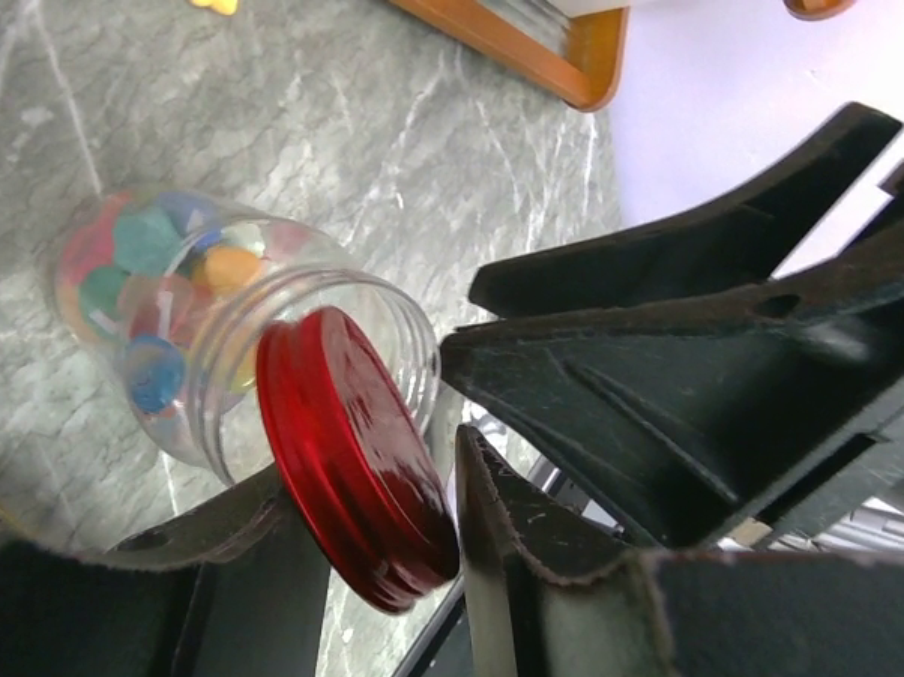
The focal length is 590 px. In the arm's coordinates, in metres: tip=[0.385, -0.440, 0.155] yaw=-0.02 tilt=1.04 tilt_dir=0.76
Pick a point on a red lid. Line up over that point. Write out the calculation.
Red lid: pixel (361, 479)
Where the gripper would land: (147, 358)
Offset right in the image ≈ -0.042 m, ignoring height (the point only appears right of the landing spot because of the viewpoint)
Offset up in the image ≈ 0.010 m, ignoring height (the point only appears below the landing spot because of the viewpoint)
Image right, in the arm's axes = (cos(yaw), sin(yaw)) = (cos(-0.02), sin(-0.02)) = (1.000, -0.020)
Image up, in the arm's axes = (-sin(yaw), cos(yaw)) = (0.020, 1.000)
Move = offset right × image right + offset up × image up = -0.042 × (1.000, -0.020) + 0.010 × (0.020, 1.000) = (-0.042, 0.011) m
Target = tip + move = (0.385, -0.440) + (-0.042, 0.011) = (0.343, -0.429) m
Length of the move = √((-0.042)² + 0.011²) = 0.043 m
Lined up before moving (within 0.02 m)? 0.043 ≥ 0.02, so no
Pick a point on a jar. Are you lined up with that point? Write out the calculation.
Jar: pixel (241, 284)
Where the gripper would land: (147, 358)
Offset right in the image ≈ -0.004 m
Offset up in the image ≈ 0.034 m
Image right, in the arm's axes = (cos(yaw), sin(yaw)) = (cos(-0.02), sin(-0.02)) = (1.000, -0.020)
Image up, in the arm's axes = (-sin(yaw), cos(yaw)) = (0.020, 1.000)
Move = offset right × image right + offset up × image up = -0.004 × (1.000, -0.020) + 0.034 × (0.020, 1.000) = (-0.003, 0.034) m
Target = tip + move = (0.385, -0.440) + (-0.003, 0.034) = (0.382, -0.406) m
Length of the move = √((-0.003)² + 0.034²) = 0.034 m
Lined up (within 0.02 m)? 0.034 ≥ 0.02, so no
